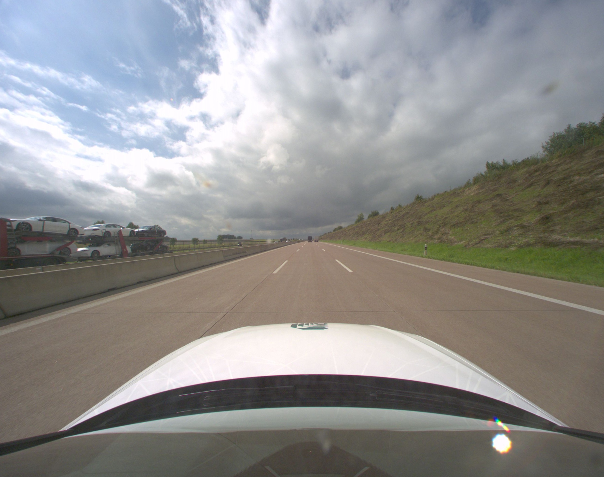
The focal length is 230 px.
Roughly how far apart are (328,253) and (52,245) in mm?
21474

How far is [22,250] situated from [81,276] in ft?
46.1

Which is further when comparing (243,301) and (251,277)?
(251,277)

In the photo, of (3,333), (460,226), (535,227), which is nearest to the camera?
(3,333)

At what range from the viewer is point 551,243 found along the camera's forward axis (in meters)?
13.0

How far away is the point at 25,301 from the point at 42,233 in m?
16.5

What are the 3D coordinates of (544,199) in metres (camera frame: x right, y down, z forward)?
(18.82, -2.97, 17.87)

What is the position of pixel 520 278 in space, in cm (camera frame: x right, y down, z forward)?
(775, 146, 817)

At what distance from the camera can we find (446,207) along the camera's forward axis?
34.6m

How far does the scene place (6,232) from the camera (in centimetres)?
1358

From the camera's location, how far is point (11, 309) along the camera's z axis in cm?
471

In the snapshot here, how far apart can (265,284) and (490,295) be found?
642cm

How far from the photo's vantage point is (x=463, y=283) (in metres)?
7.46

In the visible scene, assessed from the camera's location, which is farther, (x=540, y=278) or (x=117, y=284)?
(x=540, y=278)

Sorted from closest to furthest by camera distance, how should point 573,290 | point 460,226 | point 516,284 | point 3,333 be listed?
point 3,333 → point 573,290 → point 516,284 → point 460,226

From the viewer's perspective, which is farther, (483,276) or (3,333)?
(483,276)

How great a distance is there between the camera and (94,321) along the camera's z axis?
432 centimetres

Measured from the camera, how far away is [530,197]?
64.6 feet

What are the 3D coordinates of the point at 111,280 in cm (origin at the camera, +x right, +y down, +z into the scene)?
(-622, 135, 722)

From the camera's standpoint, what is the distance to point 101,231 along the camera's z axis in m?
21.0

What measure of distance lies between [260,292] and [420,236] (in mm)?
29225

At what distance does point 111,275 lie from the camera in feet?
23.8

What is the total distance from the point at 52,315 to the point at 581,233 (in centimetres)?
2157
